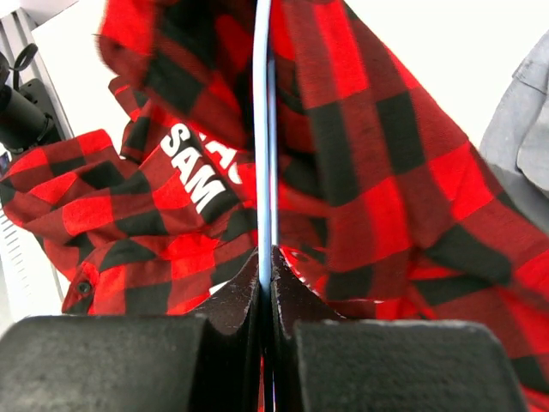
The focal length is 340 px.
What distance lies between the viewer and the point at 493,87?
0.336 metres

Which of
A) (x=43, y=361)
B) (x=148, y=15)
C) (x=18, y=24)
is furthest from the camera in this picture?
(x=18, y=24)

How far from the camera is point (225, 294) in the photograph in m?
0.093

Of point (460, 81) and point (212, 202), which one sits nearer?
point (212, 202)

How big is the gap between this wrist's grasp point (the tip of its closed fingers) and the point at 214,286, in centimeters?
12.5

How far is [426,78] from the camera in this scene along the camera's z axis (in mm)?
357

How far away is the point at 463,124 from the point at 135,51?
0.304 metres

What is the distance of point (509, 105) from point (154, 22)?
329 mm

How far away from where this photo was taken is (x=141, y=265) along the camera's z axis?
28.1cm

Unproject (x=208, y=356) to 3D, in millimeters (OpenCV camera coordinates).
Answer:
(-7, 16, 35)

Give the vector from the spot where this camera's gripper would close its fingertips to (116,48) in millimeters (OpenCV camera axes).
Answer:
(-72, -97, 9)

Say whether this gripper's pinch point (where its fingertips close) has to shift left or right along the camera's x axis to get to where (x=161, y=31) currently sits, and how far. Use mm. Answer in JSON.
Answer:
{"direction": "left", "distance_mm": 50}

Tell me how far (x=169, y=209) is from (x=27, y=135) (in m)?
0.256

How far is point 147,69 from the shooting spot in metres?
0.164

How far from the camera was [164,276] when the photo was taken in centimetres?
28.0

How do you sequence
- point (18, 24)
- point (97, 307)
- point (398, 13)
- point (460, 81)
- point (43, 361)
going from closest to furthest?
1. point (43, 361)
2. point (97, 307)
3. point (460, 81)
4. point (398, 13)
5. point (18, 24)

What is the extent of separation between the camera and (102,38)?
157mm

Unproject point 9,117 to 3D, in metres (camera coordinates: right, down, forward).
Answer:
(-0.311, -0.107, 0.389)

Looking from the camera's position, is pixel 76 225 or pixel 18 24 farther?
pixel 18 24

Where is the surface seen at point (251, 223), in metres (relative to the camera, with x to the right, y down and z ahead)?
(-0.020, 0.013, 0.300)

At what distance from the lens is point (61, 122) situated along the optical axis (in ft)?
1.483

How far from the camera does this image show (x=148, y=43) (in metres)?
0.159

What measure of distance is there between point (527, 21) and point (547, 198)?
0.219 m

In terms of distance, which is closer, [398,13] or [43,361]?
[43,361]

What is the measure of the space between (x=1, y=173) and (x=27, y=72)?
183mm

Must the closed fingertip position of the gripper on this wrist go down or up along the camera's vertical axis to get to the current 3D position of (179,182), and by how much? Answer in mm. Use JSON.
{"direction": "up", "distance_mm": 45}

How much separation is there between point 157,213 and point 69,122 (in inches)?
10.11
